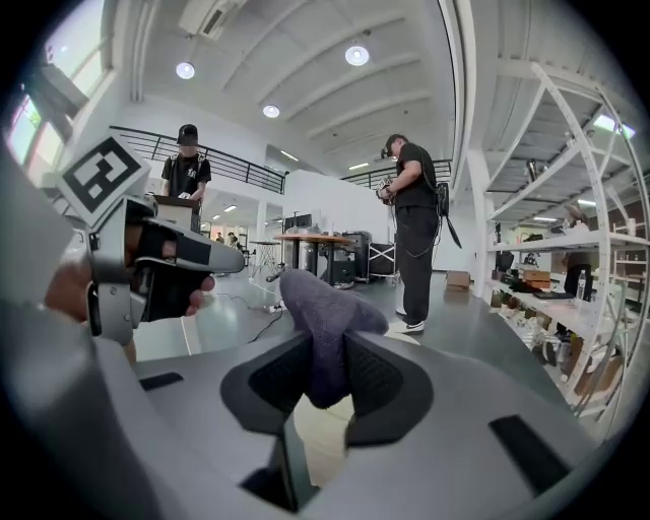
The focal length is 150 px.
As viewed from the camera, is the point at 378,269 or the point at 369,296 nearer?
the point at 369,296

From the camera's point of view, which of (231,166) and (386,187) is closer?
(386,187)

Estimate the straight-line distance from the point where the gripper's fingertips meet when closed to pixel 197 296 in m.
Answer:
0.139

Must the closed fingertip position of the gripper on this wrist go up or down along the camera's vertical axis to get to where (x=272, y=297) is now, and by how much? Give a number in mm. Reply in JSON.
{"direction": "down", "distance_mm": 486}

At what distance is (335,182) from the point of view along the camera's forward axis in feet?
14.045

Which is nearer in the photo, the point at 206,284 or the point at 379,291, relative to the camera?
the point at 206,284

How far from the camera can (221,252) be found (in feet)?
0.453

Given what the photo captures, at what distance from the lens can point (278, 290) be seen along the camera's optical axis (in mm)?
2139

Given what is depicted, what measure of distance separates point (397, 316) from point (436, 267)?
4617 mm

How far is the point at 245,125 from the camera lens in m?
4.302

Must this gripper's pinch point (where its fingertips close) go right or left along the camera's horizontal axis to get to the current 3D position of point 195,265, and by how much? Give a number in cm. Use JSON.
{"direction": "left", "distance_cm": 11.0}

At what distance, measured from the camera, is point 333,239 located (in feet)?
4.785

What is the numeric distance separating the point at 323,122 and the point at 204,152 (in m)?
4.624

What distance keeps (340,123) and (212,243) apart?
7.196 metres

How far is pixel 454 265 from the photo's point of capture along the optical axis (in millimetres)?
4310

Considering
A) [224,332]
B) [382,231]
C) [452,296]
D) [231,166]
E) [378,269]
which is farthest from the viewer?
[231,166]

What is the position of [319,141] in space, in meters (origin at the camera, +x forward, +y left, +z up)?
(6.299, 0.309, 5.343)

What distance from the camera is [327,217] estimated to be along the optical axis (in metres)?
4.375

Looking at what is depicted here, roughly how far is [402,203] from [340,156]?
7.863 metres

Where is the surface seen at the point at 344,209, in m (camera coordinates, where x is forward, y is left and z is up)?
(4.085, -0.517, 1.224)

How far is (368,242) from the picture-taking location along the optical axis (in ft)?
9.710

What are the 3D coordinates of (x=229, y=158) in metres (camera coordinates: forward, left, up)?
(4.218, 3.310, 3.262)

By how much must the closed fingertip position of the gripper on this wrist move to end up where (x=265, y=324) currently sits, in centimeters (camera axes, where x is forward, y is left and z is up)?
(100.6, 47.5, -50.8)

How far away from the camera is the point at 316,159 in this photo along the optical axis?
6.996 metres

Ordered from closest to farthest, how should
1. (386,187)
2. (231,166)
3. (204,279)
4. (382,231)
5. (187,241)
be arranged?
1. (187,241)
2. (204,279)
3. (386,187)
4. (382,231)
5. (231,166)

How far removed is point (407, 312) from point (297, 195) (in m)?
5.060

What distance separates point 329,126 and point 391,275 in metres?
6.293
